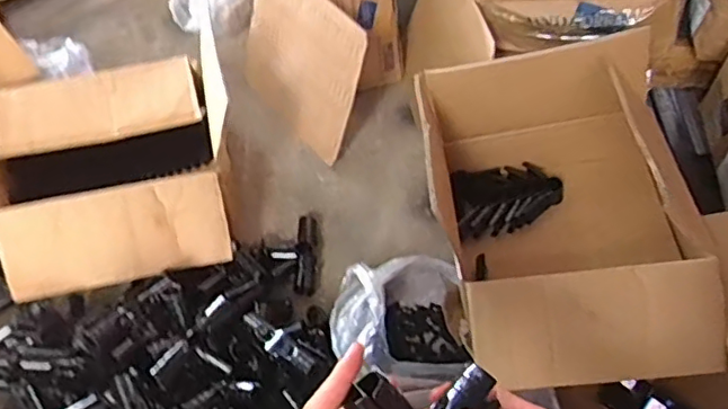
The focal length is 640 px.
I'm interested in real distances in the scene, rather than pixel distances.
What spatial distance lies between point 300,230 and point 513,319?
0.41m

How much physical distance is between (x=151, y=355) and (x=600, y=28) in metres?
0.79

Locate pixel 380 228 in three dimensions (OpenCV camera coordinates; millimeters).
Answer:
(28, 40, 1062)

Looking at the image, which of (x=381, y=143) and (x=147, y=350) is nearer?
(x=147, y=350)

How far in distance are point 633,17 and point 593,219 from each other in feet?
1.03

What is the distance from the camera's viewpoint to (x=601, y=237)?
0.88m

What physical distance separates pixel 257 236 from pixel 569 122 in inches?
20.72

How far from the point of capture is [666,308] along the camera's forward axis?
727 mm

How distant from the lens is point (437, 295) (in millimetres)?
938

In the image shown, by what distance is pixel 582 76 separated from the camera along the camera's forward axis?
0.84 m

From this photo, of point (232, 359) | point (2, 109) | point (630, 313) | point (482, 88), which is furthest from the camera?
point (2, 109)

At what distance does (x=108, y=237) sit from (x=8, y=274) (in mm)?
141

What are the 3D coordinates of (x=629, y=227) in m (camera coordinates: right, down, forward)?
(0.370, 0.031, 0.860)

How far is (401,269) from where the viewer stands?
2.990ft

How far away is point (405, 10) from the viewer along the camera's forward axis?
1.27m

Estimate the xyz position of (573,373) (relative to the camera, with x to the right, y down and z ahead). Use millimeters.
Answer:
(254, 206, 748)

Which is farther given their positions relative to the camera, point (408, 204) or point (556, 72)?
point (408, 204)

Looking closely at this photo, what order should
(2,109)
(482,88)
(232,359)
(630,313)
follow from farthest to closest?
1. (2,109)
2. (482,88)
3. (232,359)
4. (630,313)

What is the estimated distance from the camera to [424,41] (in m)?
1.23

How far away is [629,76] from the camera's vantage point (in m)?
0.84

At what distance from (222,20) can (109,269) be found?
0.62m

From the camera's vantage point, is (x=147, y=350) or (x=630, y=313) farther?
(x=147, y=350)

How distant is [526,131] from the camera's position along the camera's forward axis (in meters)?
0.95
